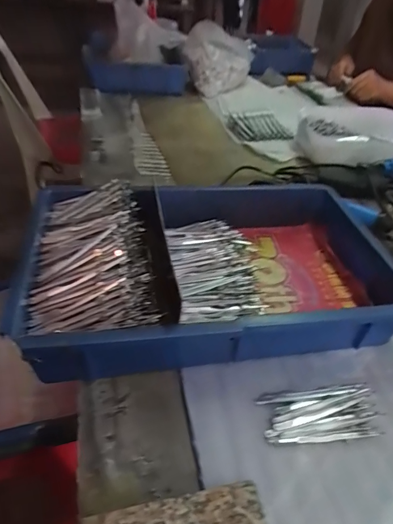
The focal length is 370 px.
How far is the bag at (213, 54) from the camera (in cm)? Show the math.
Edges: (209, 20), (209, 98)
Physical size ≈ 23.1 cm
Apparent size = 98 - 20 = 78 px
Distance from the camera = focal length × physical size / apparent size = 370 × 23.1 / 78 = 109.6 cm
